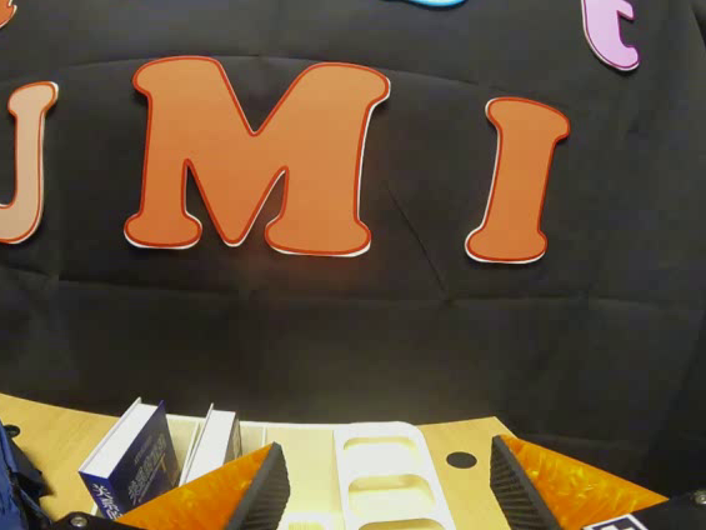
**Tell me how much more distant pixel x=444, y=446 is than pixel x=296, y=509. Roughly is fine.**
From the camera, pixel x=444, y=446 is more distant than pixel x=296, y=509 by 21 cm.

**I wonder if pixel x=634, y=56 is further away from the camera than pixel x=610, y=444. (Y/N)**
N.

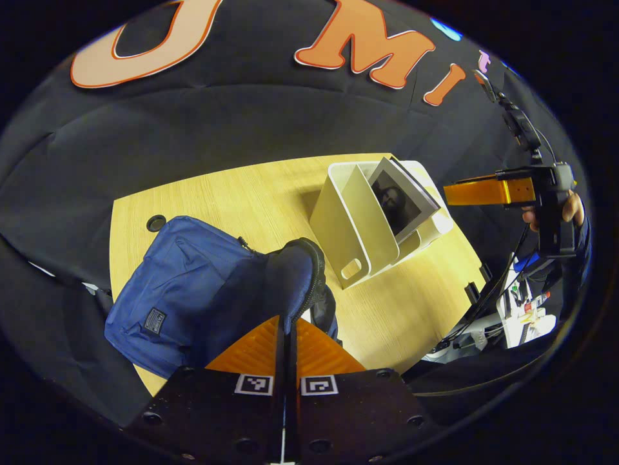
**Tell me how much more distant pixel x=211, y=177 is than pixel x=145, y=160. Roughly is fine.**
From the camera, pixel x=211, y=177 is more distant than pixel x=145, y=160 by 19 cm.

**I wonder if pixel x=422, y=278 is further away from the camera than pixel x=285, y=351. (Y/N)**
Y.

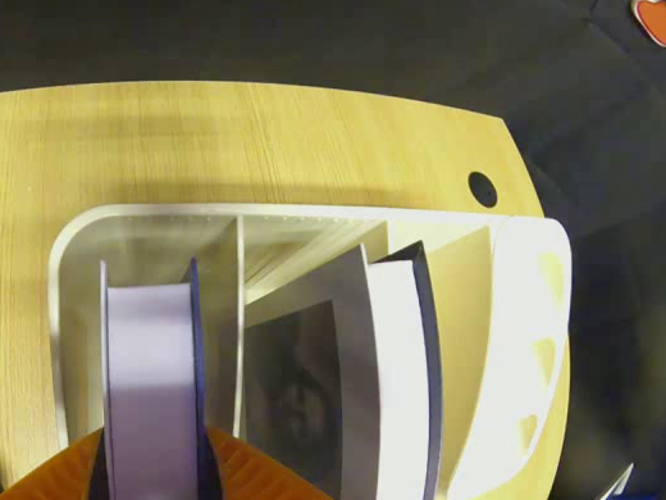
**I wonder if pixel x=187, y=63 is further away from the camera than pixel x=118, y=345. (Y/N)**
Y.

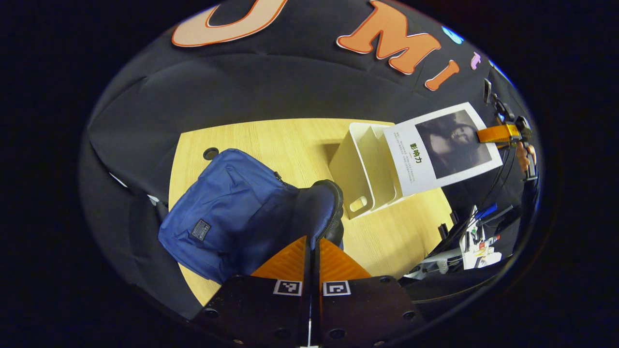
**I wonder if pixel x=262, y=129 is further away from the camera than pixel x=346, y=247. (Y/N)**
Y.

